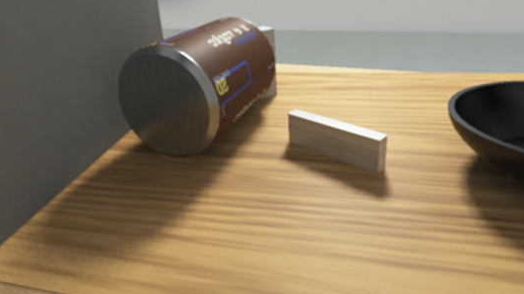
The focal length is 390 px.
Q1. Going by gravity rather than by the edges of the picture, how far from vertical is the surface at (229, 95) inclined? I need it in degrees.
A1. ~4°.

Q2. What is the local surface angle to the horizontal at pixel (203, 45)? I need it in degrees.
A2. ~29°.

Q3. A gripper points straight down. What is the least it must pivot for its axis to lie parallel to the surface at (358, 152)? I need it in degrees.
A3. ~0°.

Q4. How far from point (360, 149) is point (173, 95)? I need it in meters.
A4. ~0.113 m.

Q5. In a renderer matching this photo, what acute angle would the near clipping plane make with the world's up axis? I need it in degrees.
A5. ~27°.

